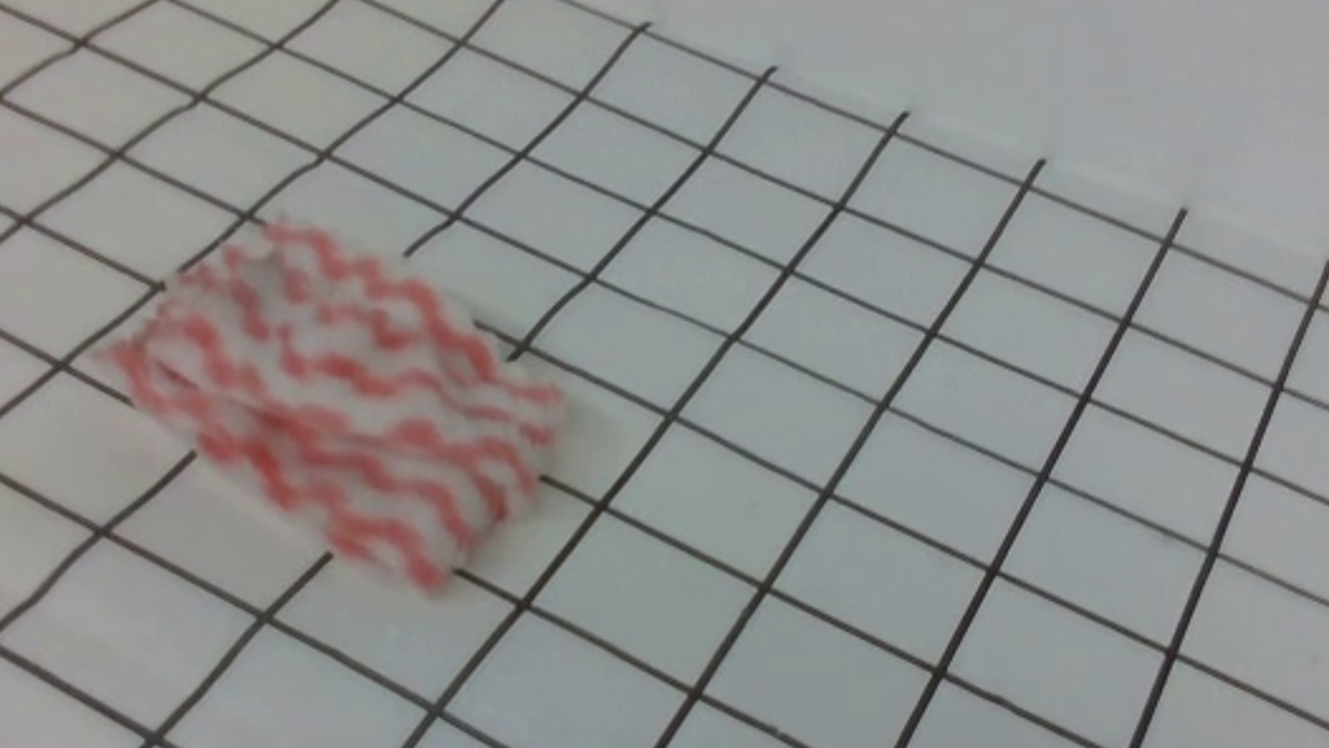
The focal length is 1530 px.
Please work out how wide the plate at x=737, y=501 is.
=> no plate in view
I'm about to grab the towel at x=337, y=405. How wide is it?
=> 0.110 metres
